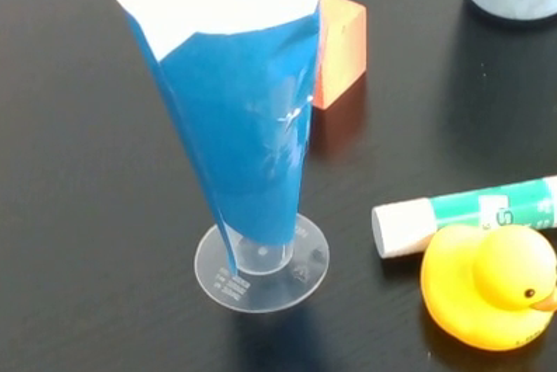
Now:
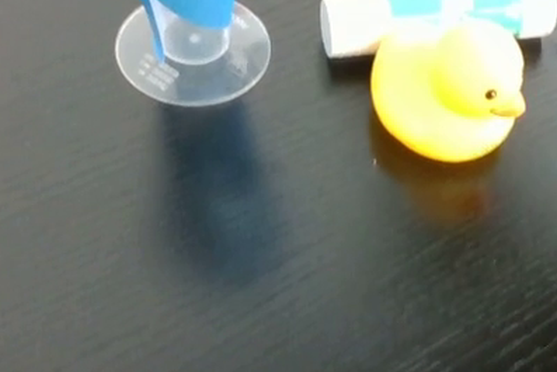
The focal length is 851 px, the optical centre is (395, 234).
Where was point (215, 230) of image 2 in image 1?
out of view
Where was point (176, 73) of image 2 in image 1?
[247, 284]
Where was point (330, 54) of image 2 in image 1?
[383, 254]
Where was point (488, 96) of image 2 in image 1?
[527, 294]
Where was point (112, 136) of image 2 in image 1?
[194, 347]
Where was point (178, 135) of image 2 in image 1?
[251, 341]
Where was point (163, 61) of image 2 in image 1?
[236, 273]
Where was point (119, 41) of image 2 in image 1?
[197, 258]
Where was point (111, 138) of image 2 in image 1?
[193, 349]
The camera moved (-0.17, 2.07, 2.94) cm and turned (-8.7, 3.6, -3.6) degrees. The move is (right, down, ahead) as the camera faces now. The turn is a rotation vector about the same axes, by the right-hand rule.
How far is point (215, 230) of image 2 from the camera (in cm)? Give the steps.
Match in image 1: out of view, so can't triangulate
Estimated depth ≈ 26.4 cm
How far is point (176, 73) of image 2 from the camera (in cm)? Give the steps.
Match in image 1: (247, 284)
Lens distortion: small
Corrected for the turn = (247, 284) rotated by (8.7, -3.6, 3.6) degrees = (192, 143)
Parallax in y = 143 - 73 = 70 px
Pixels from centre = 143 - 234 = -91 px
Depth = (focal length * move down - pixels from centre * move ahead) / parallax = (851 * 2.07 - (-91) * 2.94) / 70 = (1761.57 - (-267.54)) / 70 = 2029.11 / 70 = 29.0 cm
